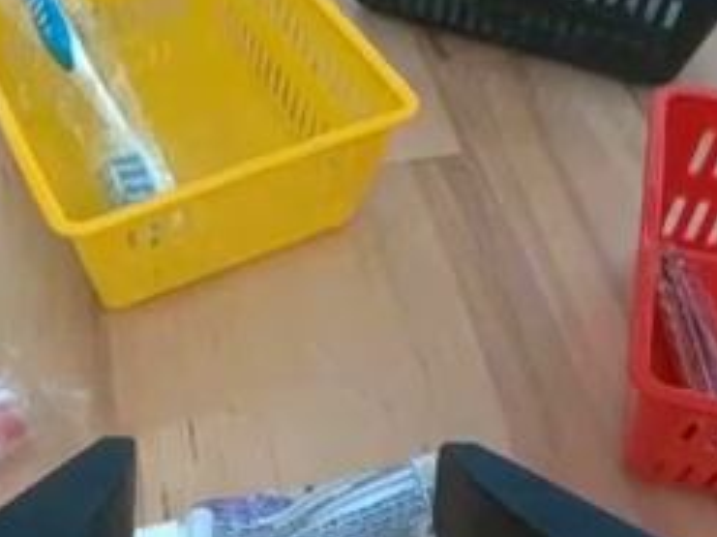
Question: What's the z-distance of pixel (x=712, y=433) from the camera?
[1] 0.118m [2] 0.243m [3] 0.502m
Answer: [2] 0.243m

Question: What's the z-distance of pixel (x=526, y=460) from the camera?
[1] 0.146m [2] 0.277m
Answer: [2] 0.277m

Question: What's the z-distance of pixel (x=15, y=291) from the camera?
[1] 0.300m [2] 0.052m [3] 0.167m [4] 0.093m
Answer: [1] 0.300m

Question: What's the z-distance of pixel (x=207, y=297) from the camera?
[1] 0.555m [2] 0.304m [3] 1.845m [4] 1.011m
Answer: [2] 0.304m

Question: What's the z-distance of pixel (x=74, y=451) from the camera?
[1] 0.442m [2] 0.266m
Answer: [2] 0.266m

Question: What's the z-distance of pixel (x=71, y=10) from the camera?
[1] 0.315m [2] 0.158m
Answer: [1] 0.315m

